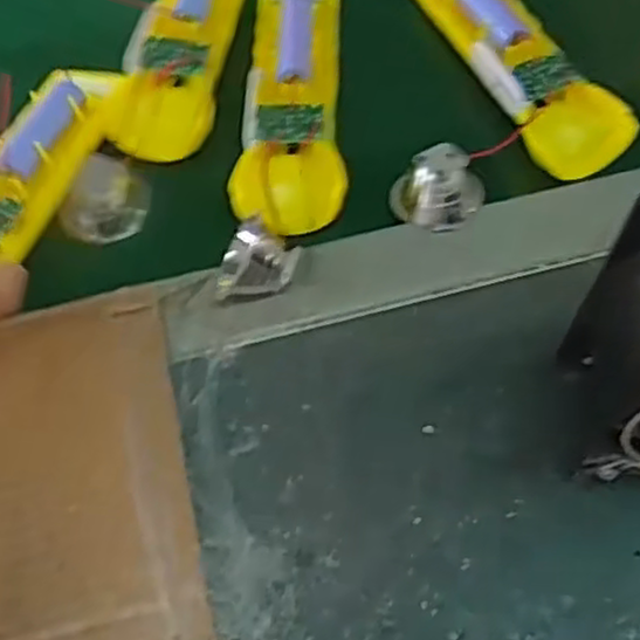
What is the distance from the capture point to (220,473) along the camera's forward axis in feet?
1.179

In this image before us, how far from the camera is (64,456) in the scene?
362mm

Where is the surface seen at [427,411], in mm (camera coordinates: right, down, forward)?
(46, 39, 363)

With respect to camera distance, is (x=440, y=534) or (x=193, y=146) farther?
(x=193, y=146)

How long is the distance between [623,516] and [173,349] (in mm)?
200

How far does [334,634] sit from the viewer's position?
0.333 meters

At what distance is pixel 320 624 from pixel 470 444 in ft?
0.306

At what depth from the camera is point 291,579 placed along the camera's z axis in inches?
13.49

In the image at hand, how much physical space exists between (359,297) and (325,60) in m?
0.125

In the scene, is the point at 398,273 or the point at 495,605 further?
the point at 398,273

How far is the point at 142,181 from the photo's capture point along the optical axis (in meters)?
0.419

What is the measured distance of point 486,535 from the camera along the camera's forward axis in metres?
0.345

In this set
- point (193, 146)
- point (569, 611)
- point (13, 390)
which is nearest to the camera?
point (569, 611)

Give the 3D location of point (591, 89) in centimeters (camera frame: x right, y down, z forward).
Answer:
(13.0, -11.0, 39.9)

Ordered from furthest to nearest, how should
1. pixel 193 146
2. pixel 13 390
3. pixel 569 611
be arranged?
pixel 193 146 > pixel 13 390 > pixel 569 611

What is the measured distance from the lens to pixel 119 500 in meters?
0.353

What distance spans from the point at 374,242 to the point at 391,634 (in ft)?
0.573

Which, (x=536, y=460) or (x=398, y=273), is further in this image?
(x=398, y=273)

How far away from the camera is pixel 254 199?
1.279 feet

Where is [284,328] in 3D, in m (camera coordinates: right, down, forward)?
(-0.016, 0.004, 0.385)

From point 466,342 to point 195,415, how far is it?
0.393 ft

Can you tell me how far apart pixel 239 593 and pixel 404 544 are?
0.221 ft

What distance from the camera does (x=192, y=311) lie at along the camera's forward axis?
38.7 centimetres
